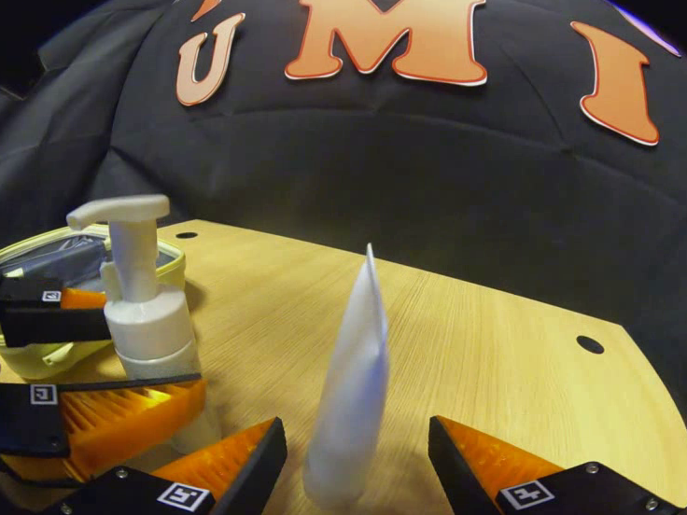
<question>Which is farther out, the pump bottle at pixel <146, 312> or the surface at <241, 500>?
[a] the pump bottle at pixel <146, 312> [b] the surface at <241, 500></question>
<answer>a</answer>
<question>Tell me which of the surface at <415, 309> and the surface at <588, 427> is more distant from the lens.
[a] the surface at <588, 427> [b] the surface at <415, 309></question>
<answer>b</answer>
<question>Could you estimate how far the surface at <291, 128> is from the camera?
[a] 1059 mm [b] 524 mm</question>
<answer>b</answer>
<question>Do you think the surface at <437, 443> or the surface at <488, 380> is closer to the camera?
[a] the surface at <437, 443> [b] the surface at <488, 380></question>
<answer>a</answer>
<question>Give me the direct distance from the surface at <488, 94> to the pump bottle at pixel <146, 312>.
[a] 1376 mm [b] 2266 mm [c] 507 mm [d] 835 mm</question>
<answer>c</answer>
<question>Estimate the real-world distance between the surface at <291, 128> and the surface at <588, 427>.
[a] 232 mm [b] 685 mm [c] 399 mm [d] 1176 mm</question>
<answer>b</answer>
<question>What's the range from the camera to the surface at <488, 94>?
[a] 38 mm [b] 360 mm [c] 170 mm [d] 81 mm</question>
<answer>b</answer>
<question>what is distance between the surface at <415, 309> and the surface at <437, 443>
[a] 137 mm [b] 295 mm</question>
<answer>b</answer>
